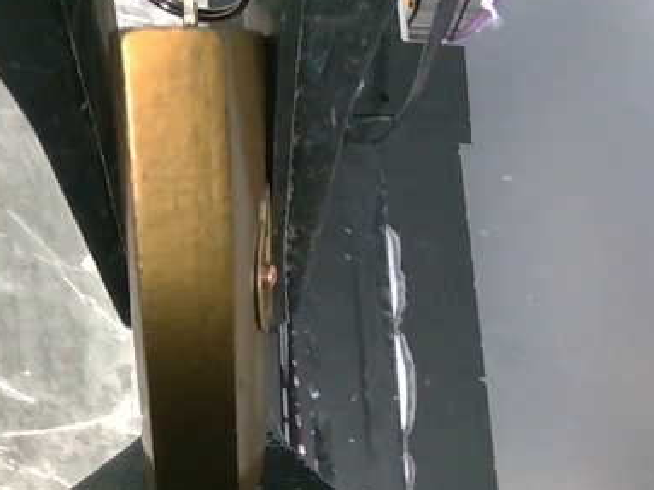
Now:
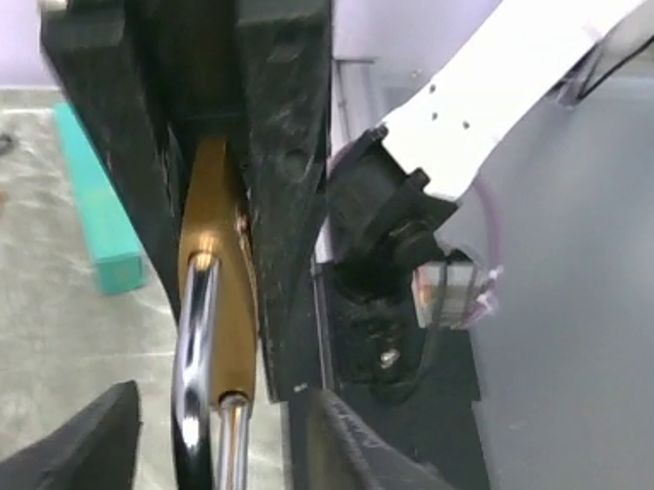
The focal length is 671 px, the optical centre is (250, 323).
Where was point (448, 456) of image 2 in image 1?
[423, 215]
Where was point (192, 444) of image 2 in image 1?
moved
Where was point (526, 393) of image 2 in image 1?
[527, 135]
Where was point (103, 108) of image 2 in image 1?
moved
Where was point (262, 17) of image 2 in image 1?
out of view
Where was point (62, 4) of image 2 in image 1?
moved
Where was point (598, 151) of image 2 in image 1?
out of view
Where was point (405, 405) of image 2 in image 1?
[375, 148]
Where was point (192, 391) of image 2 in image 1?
moved
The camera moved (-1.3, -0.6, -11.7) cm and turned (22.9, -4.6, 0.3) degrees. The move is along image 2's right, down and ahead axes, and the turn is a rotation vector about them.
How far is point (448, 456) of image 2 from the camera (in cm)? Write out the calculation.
Same point in image 1: (423, 215)
Lens distortion: small
Without the rotation = (423, 215) rotated by (-22.9, 4.6, -0.3) degrees = (486, 487)
Parallax in x = 486 − 448 = 38 px
Pixels from centre = 486 − 250 = 236 px
Depth = (focal length × move right − pixels from centre × move ahead) ÷ parallax = (671 × (-1.3) − 236 × (-11.7)) ÷ 38 = (-872.3 − (-2761.2)) ÷ 38 = 1888.9 ÷ 38 = 49.7 cm
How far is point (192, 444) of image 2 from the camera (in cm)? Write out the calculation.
Same point in image 1: it moved, so can't triangulate
Estimated depth ≈ 13.0 cm
